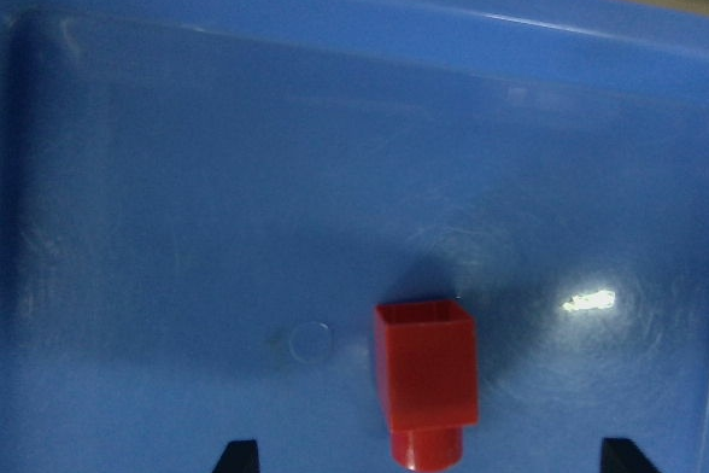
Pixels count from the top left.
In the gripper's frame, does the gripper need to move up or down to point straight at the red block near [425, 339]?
up
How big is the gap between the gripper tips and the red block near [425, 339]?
approx. 3.7 cm
